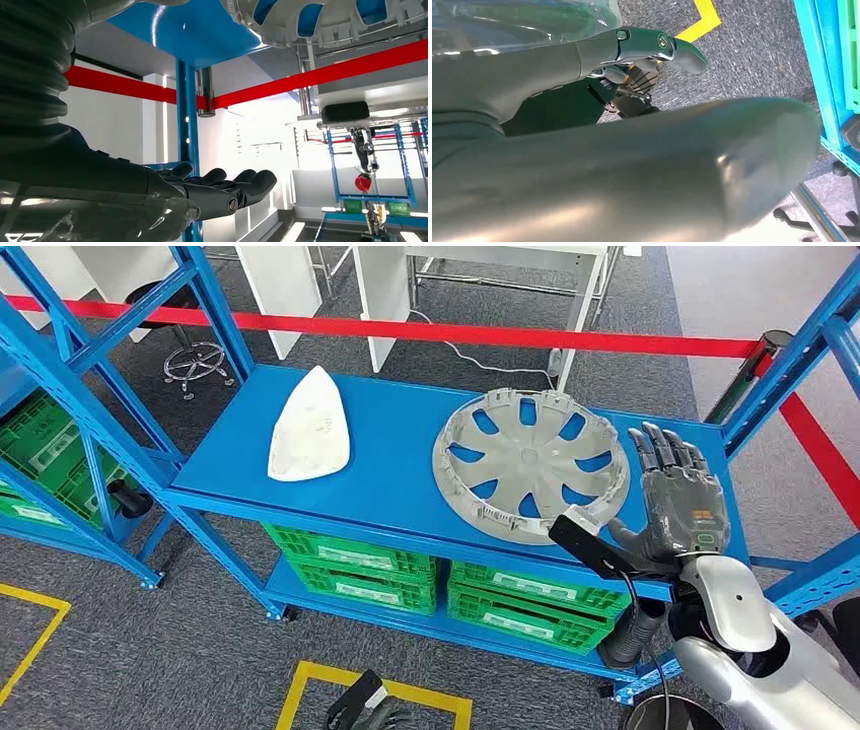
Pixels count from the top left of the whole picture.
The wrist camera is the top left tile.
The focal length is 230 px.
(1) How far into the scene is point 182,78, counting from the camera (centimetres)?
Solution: Depth: 68.6 centimetres.
